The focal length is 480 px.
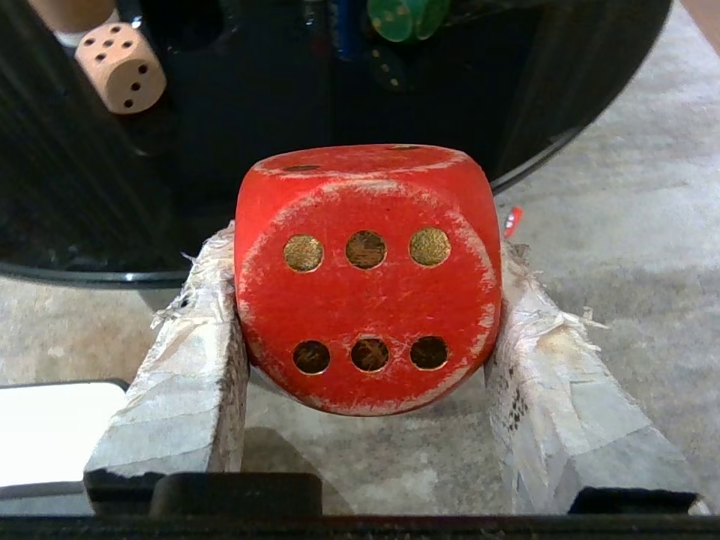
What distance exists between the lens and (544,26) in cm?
42.9

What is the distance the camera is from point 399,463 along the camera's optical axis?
0.668m

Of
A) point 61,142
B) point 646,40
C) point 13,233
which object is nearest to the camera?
point 13,233

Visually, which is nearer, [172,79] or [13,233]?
[13,233]

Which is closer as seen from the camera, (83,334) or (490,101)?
(490,101)

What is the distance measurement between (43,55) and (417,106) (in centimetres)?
34.1

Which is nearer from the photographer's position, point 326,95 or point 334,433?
point 326,95

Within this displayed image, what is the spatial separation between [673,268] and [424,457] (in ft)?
1.673

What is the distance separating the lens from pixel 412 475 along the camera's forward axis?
0.662 m

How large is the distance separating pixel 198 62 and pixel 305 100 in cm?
10.8

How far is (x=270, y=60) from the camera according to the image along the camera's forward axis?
1.339 feet

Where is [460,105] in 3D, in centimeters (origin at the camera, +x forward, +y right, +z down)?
(38.6, 7.7, -12.9)

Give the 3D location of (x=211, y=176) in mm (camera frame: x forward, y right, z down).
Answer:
(350, -111, -69)

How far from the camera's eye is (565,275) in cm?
80.7

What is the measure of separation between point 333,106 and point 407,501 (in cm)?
52.0

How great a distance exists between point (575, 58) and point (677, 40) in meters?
0.871

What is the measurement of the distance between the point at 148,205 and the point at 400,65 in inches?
9.22

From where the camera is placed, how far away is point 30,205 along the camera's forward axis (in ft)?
1.103

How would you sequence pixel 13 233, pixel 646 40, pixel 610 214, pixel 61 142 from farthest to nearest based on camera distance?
pixel 610 214
pixel 646 40
pixel 61 142
pixel 13 233

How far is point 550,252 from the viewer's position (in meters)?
0.826

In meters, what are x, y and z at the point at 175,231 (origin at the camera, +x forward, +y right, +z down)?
(0.327, -0.129, -0.027)

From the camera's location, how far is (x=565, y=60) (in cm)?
41.1

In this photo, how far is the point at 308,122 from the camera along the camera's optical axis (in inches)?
14.78
